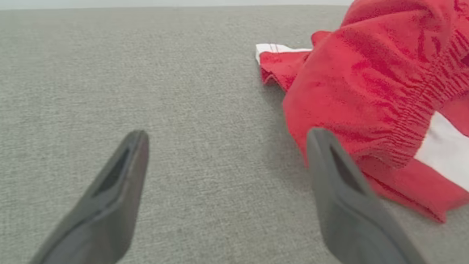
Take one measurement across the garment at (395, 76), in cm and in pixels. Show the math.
True span ≈ 13.3 cm
Edges: (357, 0), (460, 206)
Span in the image = sqrt((460 - 357)^2 + (206 - 0)^2) = 230 px
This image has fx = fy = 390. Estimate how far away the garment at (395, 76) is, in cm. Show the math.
Distance from the camera = focal length * true span / span in the image = 390 * 13.3 / 230 = 22.6 cm
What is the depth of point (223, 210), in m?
0.217
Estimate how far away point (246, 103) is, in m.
0.294
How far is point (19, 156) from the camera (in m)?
0.223
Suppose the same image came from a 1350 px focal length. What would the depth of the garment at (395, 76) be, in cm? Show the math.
Distance from the camera = focal length * true span / span in the image = 1350 * 13.3 / 230 = 78.1 cm
